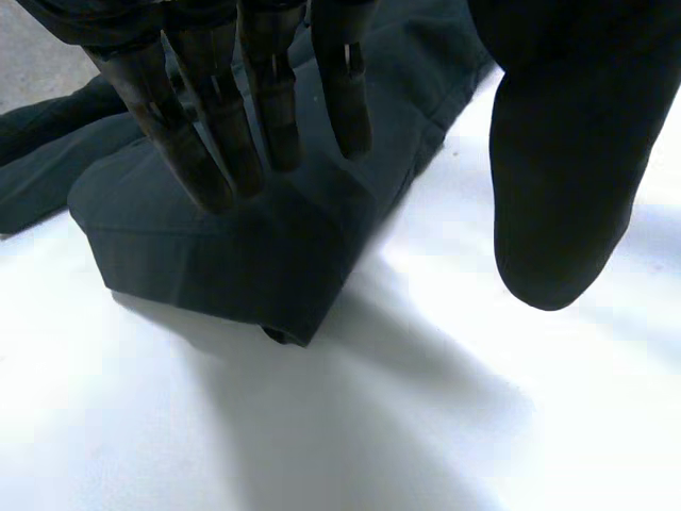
Which would the camera see as farther away: the spot at (x=657, y=165) or the spot at (x=601, y=284)?
The spot at (x=657, y=165).

Straight-line distance, the spot at (x=657, y=165) to the spot at (x=601, y=284), in inches?
4.1 in.

